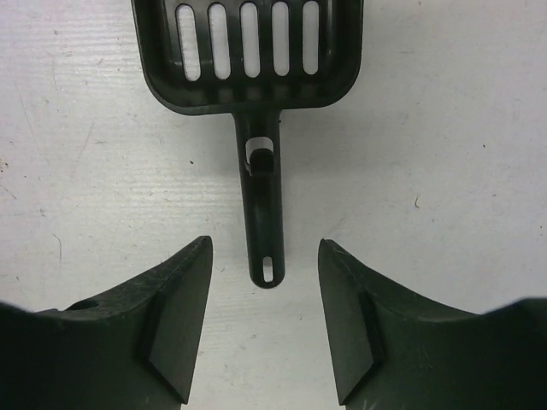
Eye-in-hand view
Operator: If you measured straight from the black slotted plastic scoop at column 259, row 205 to the surface at column 77, row 38 with a ruler, what would you get in centimeters?
Robot: The black slotted plastic scoop at column 259, row 205 and the surface at column 77, row 38 are 12.6 centimeters apart.
Operator: If I'm looking through this camera, how far away is the flat white table at column 445, row 128 in centimeters?
Robot: The flat white table at column 445, row 128 sits 20.3 centimeters from the camera.
Operator: Tell me the distance between the camera and the black slotted plastic scoop at column 259, row 205. (Unit: centimeters)
Robot: The black slotted plastic scoop at column 259, row 205 appears at a camera distance of 19.1 centimeters.
